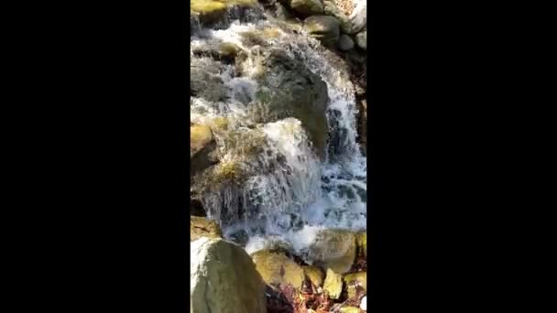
the wet rock seen at (295, 96) - width - 1.3 feet
estimated depth of the wet rock seen at (295, 96) - 15.0 feet
